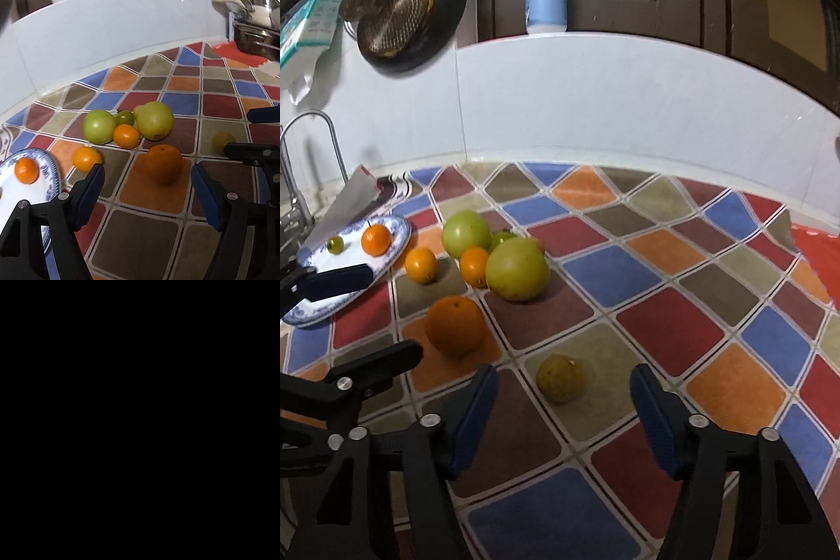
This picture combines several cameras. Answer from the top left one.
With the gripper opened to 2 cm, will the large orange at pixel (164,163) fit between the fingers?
Nope.

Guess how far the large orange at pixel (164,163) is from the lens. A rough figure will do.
14 cm.

